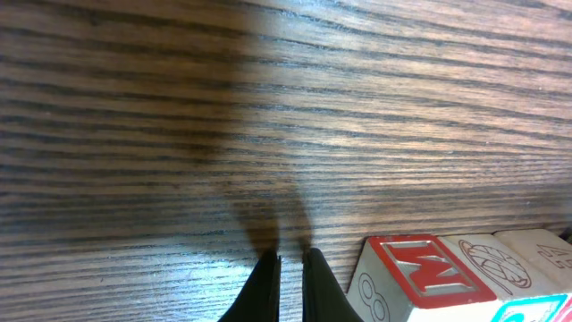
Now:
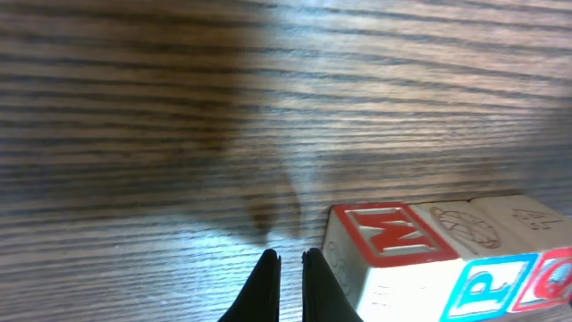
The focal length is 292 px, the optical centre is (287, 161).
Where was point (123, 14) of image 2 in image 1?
[191, 52]
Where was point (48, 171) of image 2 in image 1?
[96, 201]
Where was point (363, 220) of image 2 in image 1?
[399, 254]
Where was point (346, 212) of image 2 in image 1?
[381, 245]
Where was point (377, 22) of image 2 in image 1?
[431, 67]
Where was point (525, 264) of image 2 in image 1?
[555, 304]
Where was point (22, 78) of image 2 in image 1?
[83, 111]
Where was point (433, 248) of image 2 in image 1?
[471, 287]
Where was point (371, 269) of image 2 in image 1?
[414, 309]
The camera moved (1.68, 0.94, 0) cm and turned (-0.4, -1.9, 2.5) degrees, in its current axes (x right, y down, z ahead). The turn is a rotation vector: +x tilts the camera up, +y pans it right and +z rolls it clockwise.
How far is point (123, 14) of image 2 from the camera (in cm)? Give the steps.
In image 1: (191, 52)
Lens distortion: small
Corrected for the turn = (191, 52) rotated by (0.4, 1.9, -2.5) degrees = (197, 55)
Parallax in x = 197 - 123 = 74 px
Pixels from centre = 197 - 287 = -90 px
Depth = (focal length * move right - pixels from centre * move ahead) / parallax = (292 * 1.68 - (-90) * 0) / 74 = (490.56 - 0) / 74 = 490.56 / 74 = 6.6 cm
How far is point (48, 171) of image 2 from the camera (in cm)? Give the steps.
In image 1: (96, 201)
Lens distortion: small
Corrected for the turn = (96, 201) rotated by (0.4, 1.9, -2.5) degrees = (112, 206)
Parallax in x = 112 - 48 = 64 px
Pixels from centre = 112 - 287 = -175 px
Depth = (focal length * move right - pixels from centre * move ahead) / parallax = (292 * 1.68 - (-175) * 0) / 64 = (490.56 - 0) / 64 = 490.56 / 64 = 7.7 cm
